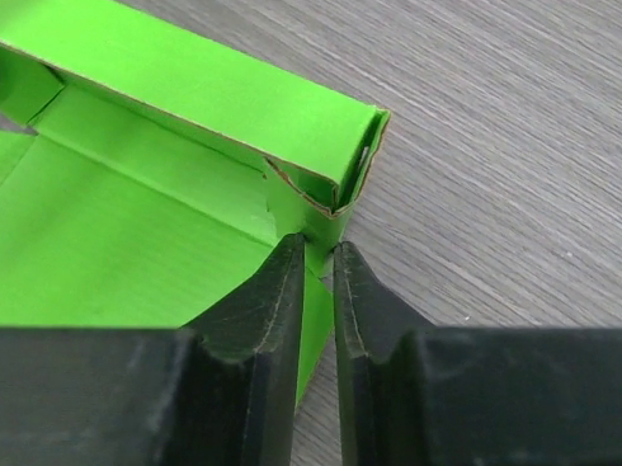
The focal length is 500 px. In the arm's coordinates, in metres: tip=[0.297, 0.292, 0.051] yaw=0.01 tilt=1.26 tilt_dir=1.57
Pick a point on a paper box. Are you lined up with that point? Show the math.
Paper box: pixel (175, 154)
Where the gripper would land, going straight down: (316, 251)
Error right in the image ≈ -0.054 m
Error up in the image ≈ 0.044 m
Image right, in the arm's axes = (cos(yaw), sin(yaw)) = (cos(0.01), sin(0.01)) = (1.000, 0.010)
Image up, in the arm's axes = (-sin(yaw), cos(yaw)) = (-0.010, 1.000)
Move = error right × image right + error up × image up = -0.054 × (1.000, 0.010) + 0.044 × (-0.010, 1.000) = (-0.054, 0.043) m
Target = tip + move = (0.297, 0.292) + (-0.054, 0.043) = (0.243, 0.335) m
Distance to move = √((-0.054)² + 0.043²) = 0.069 m
Lined up (within 0.02 m)? 0.069 ≥ 0.02, so no
